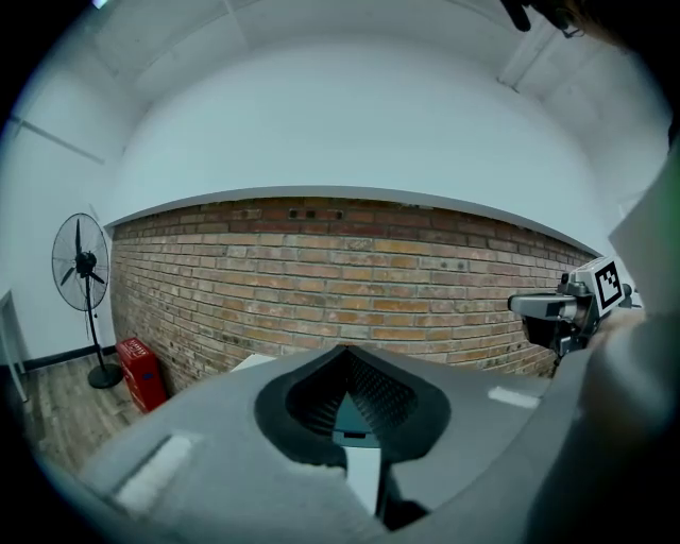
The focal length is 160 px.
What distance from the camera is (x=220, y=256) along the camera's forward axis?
25.37 inches

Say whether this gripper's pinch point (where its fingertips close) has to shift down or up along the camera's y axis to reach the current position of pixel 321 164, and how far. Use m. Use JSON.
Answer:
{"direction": "up", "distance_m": 0.416}

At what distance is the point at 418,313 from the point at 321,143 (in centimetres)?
74.8

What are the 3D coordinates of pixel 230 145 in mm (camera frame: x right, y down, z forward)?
(-497, -553, 518)

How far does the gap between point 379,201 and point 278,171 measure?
404 millimetres

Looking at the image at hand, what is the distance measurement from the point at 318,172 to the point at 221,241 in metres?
0.547

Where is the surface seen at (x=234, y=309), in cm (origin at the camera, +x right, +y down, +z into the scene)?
(-48.4, 18.3, 63.2)

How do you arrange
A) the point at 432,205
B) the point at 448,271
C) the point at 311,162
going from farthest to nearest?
1. the point at 448,271
2. the point at 432,205
3. the point at 311,162

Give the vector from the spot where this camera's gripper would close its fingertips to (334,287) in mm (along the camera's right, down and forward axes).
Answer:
(-38, 17, 504)

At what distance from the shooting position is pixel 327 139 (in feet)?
1.622

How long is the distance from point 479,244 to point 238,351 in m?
1.208

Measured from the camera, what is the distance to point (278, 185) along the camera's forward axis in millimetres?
497

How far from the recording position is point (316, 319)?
0.612 m

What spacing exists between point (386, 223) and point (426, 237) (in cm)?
17.7

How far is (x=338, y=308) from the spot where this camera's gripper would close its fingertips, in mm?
510

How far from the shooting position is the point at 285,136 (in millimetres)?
504

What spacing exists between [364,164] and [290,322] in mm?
655

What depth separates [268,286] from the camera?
627 millimetres

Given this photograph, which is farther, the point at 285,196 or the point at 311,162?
the point at 285,196

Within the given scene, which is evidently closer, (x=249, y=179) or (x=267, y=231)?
(x=249, y=179)

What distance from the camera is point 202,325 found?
25.18 inches

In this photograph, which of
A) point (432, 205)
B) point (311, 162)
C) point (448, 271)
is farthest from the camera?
point (448, 271)

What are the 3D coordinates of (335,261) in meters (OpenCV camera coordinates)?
(-0.026, -0.029, 0.618)

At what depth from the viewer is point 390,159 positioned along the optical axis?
1.577 feet

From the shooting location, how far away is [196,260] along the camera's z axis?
2.142ft

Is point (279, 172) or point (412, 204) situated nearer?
point (279, 172)

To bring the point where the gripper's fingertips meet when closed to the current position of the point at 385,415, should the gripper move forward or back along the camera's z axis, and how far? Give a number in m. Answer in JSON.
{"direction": "back", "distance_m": 0.049}
